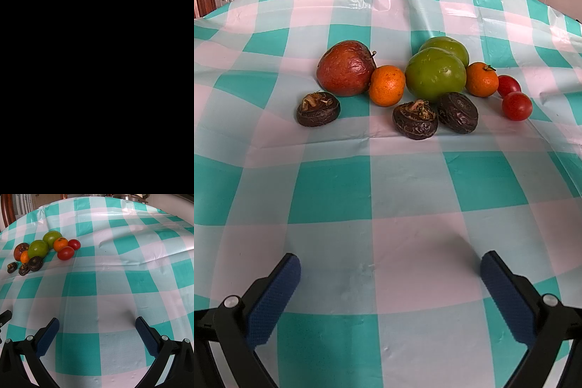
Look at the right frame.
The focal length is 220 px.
The difference in camera distance, the checked tablecloth at <392, 188> minus point <364, 375>, is 0.06 m.
The difference in camera distance, the red apple at <345, 68> minus point <474, 292>, is 0.08 m.
The difference in camera distance, point <467, 215> minus point <409, 293>, is 0.03 m.
The difference in camera distance, point <506, 85> minus point <519, 308>, is 0.14 m.
In camera coordinates, point <492, 72> has a depth of 0.20 m.
The red apple at <345, 68> lies at a distance from the checked tablecloth at <392, 188> of about 0.13 m.
The actual distance between point <506, 85> and point <409, 293> is close to 0.24 m.
Taking depth into account, point <492, 72> and point <474, 292> are 0.22 m apart.
